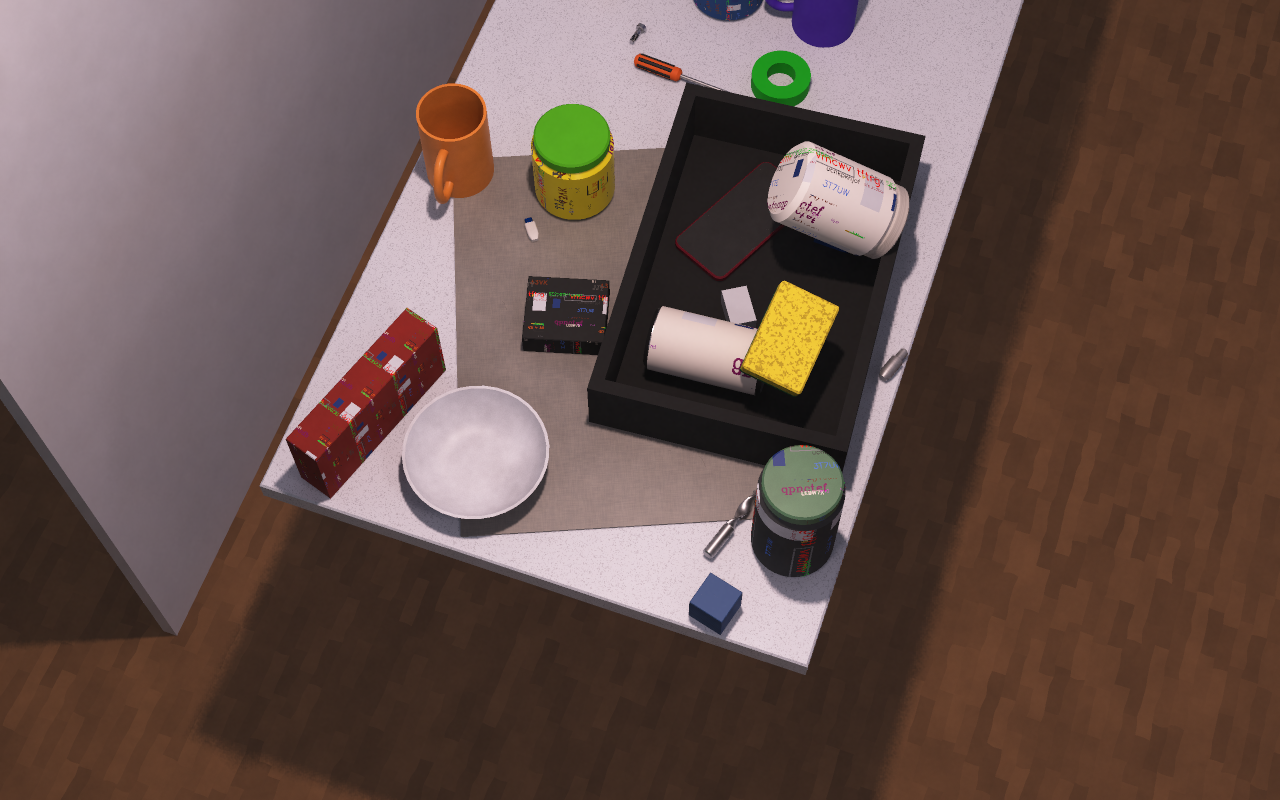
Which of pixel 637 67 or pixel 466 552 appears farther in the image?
pixel 637 67

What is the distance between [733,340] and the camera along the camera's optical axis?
1.823 meters

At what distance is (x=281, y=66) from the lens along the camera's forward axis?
7.292 ft

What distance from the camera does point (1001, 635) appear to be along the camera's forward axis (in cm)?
245.7

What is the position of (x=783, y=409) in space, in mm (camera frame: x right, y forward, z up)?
(146, 1863, -10)

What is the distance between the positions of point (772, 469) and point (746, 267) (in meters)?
0.329

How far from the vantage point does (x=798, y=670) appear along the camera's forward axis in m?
1.764

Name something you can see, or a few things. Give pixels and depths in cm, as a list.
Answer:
- bowl [475,452]: 184.1 cm
- jar [797,510]: 166.2 cm

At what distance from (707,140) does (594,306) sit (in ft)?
0.837

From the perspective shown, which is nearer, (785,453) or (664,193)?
(785,453)

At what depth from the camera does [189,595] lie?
2461 mm

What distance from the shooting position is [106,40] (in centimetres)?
179.0

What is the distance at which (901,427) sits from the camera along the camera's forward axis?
259.6cm

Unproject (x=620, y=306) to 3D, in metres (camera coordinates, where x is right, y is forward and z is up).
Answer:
(-0.020, 1.835, 0.094)

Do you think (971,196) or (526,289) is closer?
(526,289)

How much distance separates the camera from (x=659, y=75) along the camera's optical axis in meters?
2.052

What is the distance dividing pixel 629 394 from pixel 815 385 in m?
0.208

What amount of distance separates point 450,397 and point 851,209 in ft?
1.448
